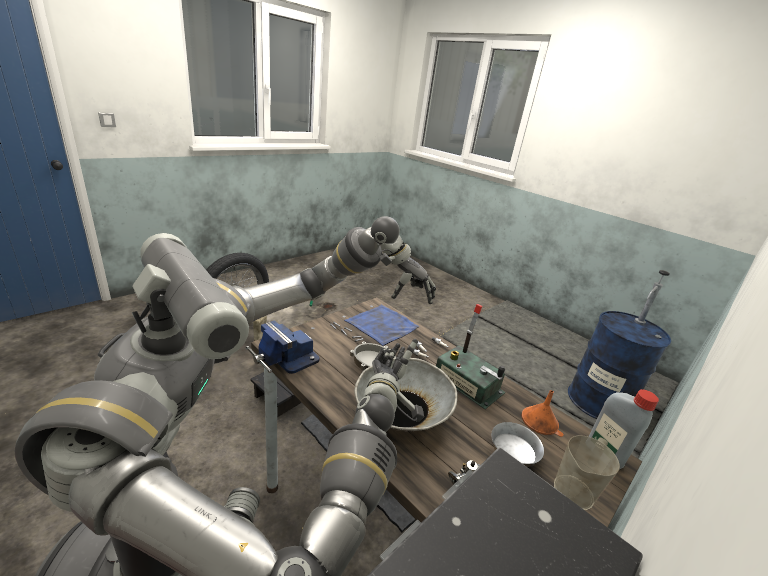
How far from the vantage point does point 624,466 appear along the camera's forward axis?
113.9 cm

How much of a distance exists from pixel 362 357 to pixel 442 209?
293.4 cm

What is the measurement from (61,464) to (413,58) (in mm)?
4265

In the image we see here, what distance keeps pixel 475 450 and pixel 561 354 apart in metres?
2.243

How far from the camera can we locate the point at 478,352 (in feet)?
9.703

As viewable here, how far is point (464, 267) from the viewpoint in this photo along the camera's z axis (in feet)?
13.317

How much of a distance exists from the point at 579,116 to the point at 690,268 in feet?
4.422

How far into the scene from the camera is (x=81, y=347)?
251.0 centimetres

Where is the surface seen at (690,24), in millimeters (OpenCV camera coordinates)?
(1878, -1615, 2402)

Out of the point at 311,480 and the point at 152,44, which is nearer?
the point at 311,480

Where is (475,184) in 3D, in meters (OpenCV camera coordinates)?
(0.871, -0.985, 3.731)

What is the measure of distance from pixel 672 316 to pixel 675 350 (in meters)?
0.261

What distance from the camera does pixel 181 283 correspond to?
0.618 m

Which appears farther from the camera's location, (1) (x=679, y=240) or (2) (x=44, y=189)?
(1) (x=679, y=240)

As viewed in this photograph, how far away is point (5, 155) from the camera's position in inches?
91.19

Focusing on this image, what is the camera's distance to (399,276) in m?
4.018

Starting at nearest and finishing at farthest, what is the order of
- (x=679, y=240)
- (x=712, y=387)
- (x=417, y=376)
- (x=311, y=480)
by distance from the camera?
(x=712, y=387) < (x=417, y=376) < (x=311, y=480) < (x=679, y=240)

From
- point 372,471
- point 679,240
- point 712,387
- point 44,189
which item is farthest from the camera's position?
point 679,240

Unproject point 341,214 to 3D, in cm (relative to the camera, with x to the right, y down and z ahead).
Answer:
(-46.9, -81.1, 432.6)

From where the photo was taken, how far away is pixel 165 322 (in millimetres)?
668

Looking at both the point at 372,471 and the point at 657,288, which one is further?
the point at 657,288

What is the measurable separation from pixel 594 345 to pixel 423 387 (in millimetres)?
1619

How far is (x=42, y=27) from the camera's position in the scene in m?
2.200
